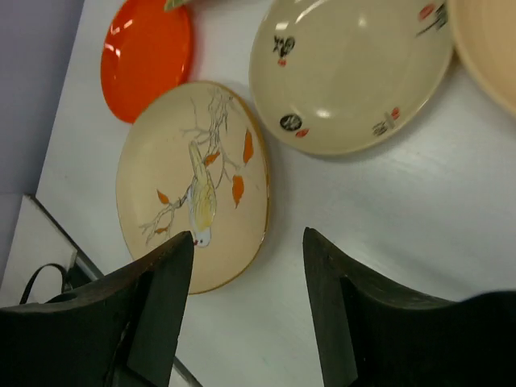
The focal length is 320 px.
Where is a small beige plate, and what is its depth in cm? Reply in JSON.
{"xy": [343, 70], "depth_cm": 23.9}
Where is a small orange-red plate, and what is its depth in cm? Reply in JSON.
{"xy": [146, 60], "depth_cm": 35.5}
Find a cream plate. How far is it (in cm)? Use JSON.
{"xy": [482, 24], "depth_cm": 18.7}
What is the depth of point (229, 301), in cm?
29.5
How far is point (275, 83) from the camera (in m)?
0.27
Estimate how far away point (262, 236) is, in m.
0.25
